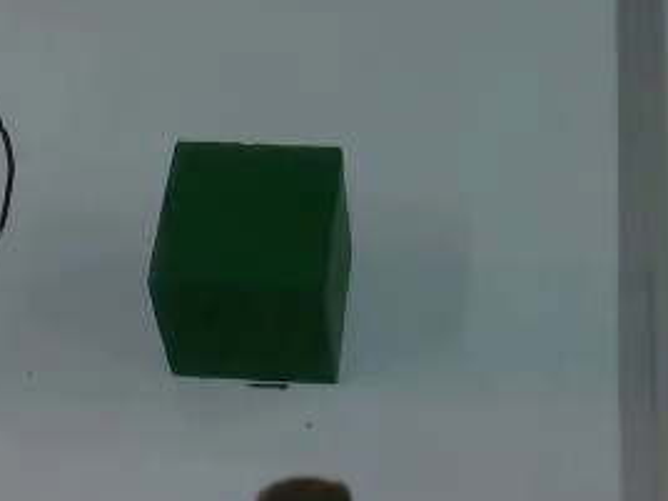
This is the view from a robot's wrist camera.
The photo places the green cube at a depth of 39.8 centimetres.
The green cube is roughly 5.5 centimetres across.
